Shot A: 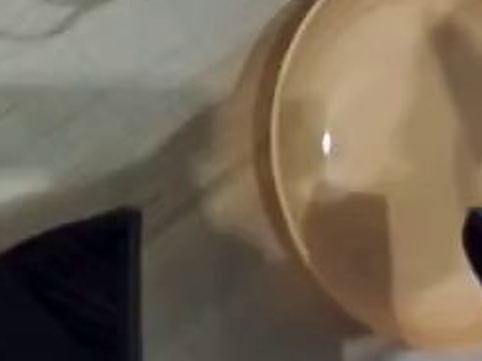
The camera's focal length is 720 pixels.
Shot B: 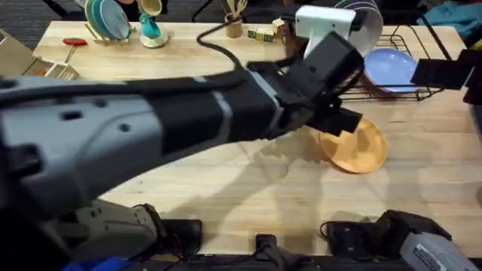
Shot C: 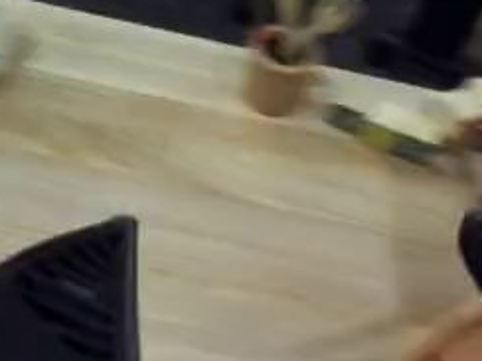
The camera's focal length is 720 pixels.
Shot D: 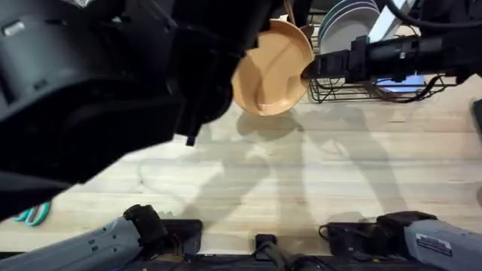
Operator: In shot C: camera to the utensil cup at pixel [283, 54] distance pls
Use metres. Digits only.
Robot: 0.655
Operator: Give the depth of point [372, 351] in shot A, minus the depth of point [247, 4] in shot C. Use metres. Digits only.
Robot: -1.788
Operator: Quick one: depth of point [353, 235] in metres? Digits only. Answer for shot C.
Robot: 0.609
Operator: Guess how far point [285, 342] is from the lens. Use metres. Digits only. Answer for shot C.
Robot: 0.537
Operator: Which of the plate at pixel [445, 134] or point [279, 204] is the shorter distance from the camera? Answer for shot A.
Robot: point [279, 204]
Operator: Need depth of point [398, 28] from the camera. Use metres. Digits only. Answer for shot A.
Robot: 0.343
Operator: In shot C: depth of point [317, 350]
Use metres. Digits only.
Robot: 0.539
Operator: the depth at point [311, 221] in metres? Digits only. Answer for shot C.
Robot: 0.608
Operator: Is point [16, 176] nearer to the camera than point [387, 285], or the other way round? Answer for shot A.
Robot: point [16, 176]
